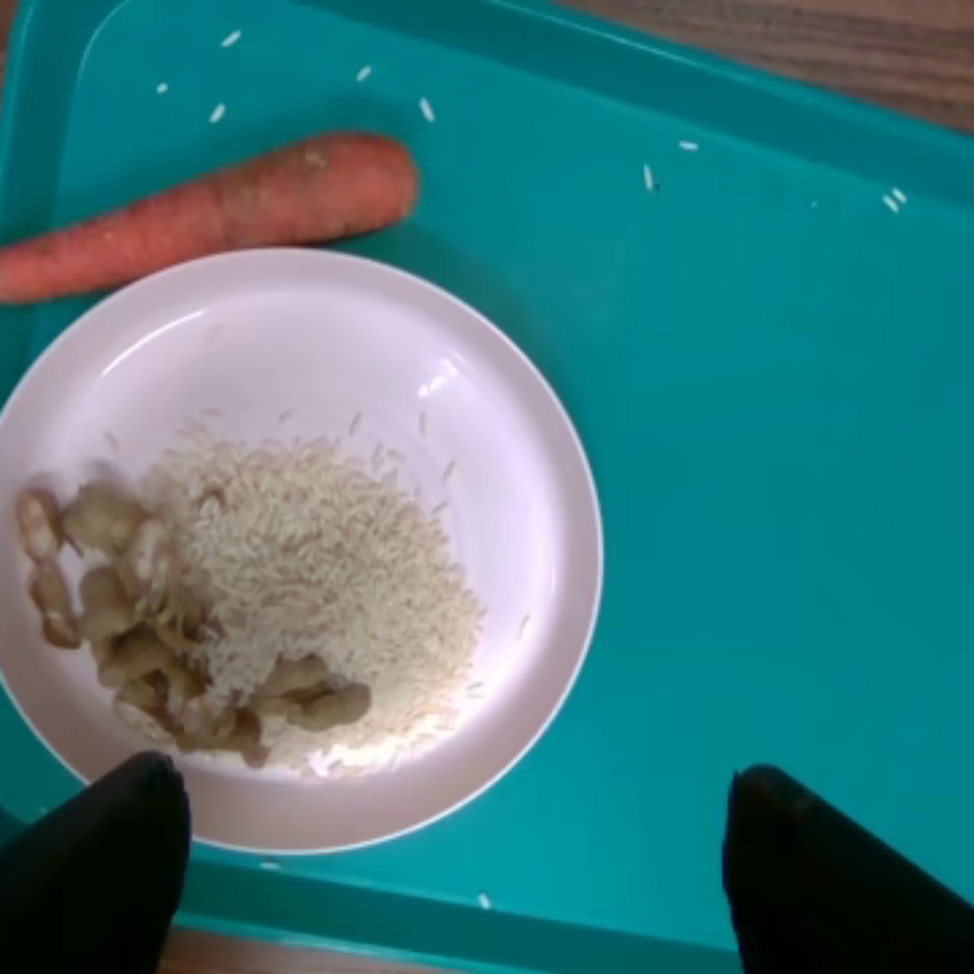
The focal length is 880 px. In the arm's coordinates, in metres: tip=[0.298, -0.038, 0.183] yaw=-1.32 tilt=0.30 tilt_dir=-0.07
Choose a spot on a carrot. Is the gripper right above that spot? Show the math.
Carrot: pixel (201, 217)
Going straight down, the gripper lands at: (399, 499)
Gap right in the image ≈ -0.054 m
Gap up in the image ≈ 0.081 m
Image right, in the arm's axes = (cos(yaw), sin(yaw)) = (cos(-1.32), sin(-1.32)) = (0.248, -0.969)
Image up, in the arm's axes = (-sin(yaw), cos(yaw)) = (0.969, 0.248)
Move = gap right × image right + gap up × image up = -0.054 × (0.248, -0.969) + 0.081 × (0.969, 0.248) = (0.065, 0.072) m
New position = tip + move = (0.298, -0.038) + (0.065, 0.072) = (0.363, 0.034) m
Length of the move = √(0.065² + 0.072²) = 0.097 m
Lined up (within 0.02 m)? 0.097 ≥ 0.02, so no
